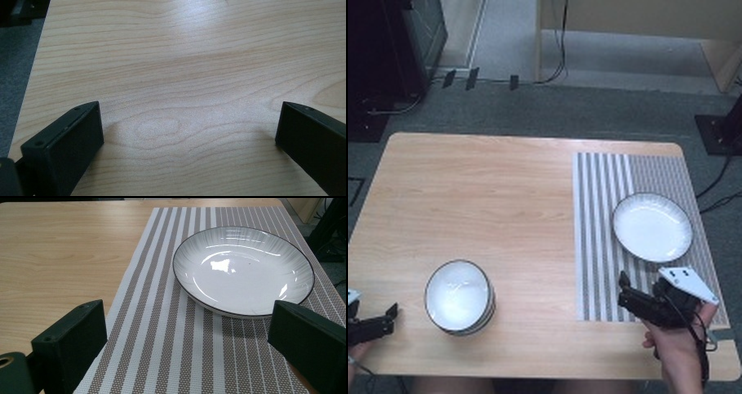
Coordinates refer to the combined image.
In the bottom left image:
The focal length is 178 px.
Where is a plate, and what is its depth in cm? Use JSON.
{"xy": [243, 271], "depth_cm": 26.7}
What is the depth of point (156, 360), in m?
0.195
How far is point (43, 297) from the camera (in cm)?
27.0
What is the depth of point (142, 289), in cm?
26.5
